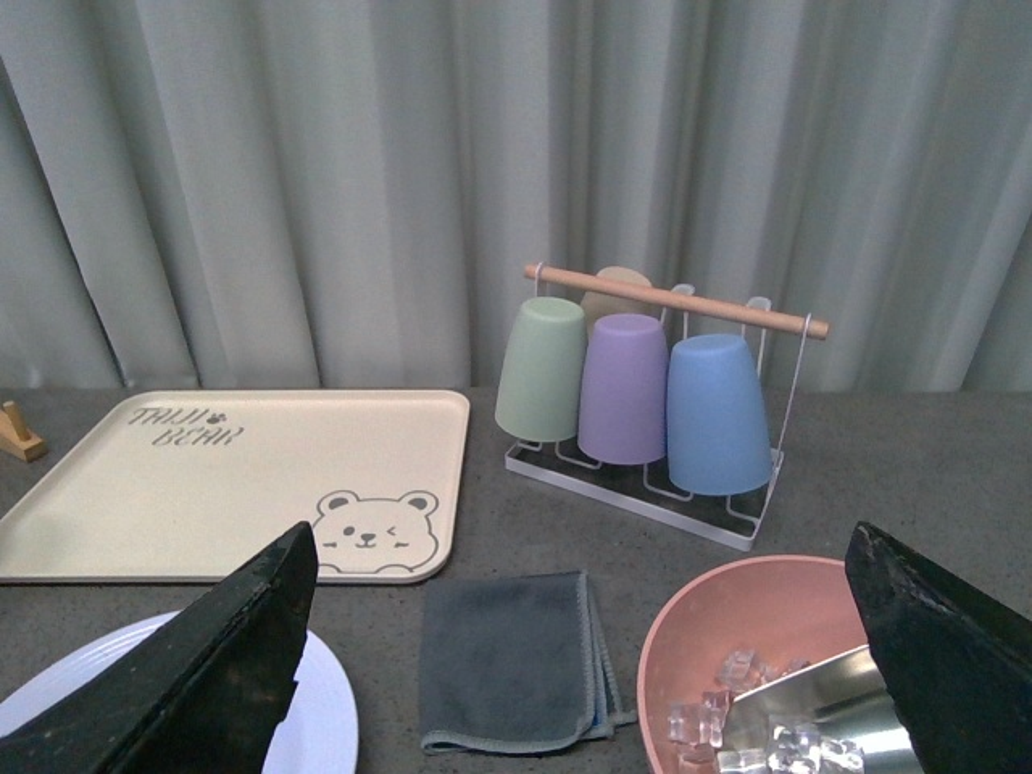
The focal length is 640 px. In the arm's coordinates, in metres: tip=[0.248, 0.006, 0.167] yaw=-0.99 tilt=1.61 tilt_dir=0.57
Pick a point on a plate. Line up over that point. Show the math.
Plate: at (316, 737)
Spot straight below the gripper: below the picture
Offset right in the picture ≈ -0.128 m
Offset up in the picture ≈ 0.150 m
Picture right, in the arm's axes = (cos(yaw), sin(yaw)) = (cos(-0.99), sin(-0.99)) = (0.549, -0.836)
Picture up, in the arm's axes = (-sin(yaw), cos(yaw)) = (0.836, 0.549)
Move = offset right × picture right + offset up × picture up = -0.128 × (0.549, -0.836) + 0.150 × (0.836, 0.549) = (0.055, 0.189) m
Target = tip + move = (0.248, 0.006) + (0.055, 0.189) = (0.303, 0.195) m
Length of the move = √(0.055² + 0.189²) = 0.197 m
Already lined up (within 0.02 m)? 0.197 ≥ 0.02, so no
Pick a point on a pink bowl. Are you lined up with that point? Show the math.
Pink bowl: at (786, 608)
Spot straight below the gripper: below the picture
Offset right in the picture ≈ 0.145 m
Offset up in the picture ≈ 0.198 m
Picture right, in the arm's axes = (cos(yaw), sin(yaw)) = (cos(-0.99), sin(-0.99)) = (0.549, -0.836)
Picture up, in the arm's axes = (-sin(yaw), cos(yaw)) = (0.836, 0.549)
Move = offset right × picture right + offset up × picture up = 0.145 × (0.549, -0.836) + 0.198 × (0.836, 0.549) = (0.245, -0.013) m
Target = tip + move = (0.248, 0.006) + (0.245, -0.013) = (0.493, -0.007) m
Length of the move = √(0.245² + (-0.013)²) = 0.245 m
Lined up (within 0.02 m)? 0.245 ≥ 0.02, so no
